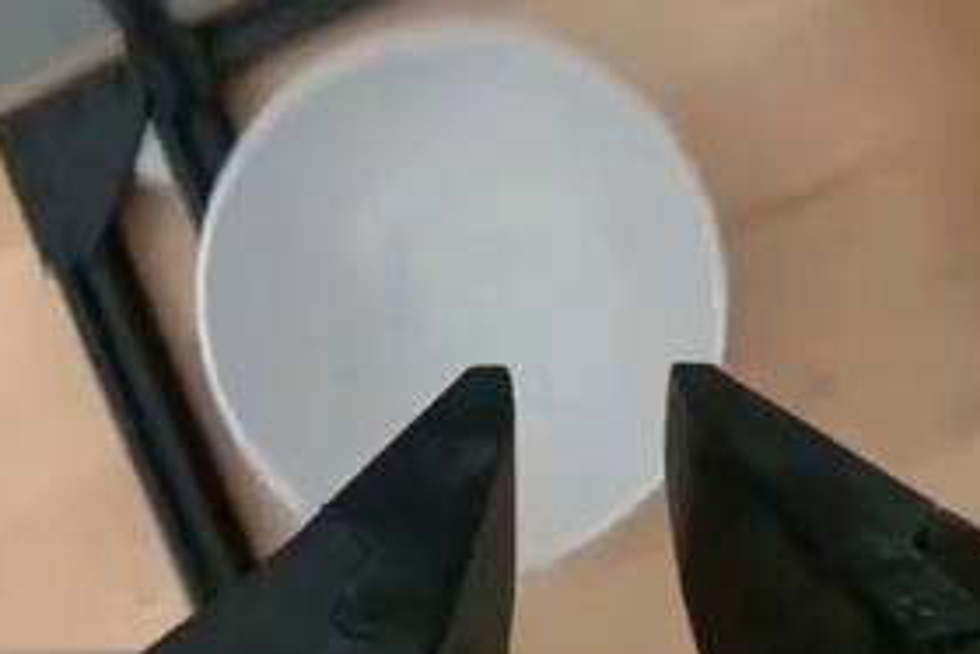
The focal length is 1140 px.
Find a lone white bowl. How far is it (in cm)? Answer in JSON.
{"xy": [463, 281], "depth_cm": 36.6}
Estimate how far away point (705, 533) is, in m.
0.095
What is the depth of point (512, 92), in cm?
33.1
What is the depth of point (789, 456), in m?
0.083
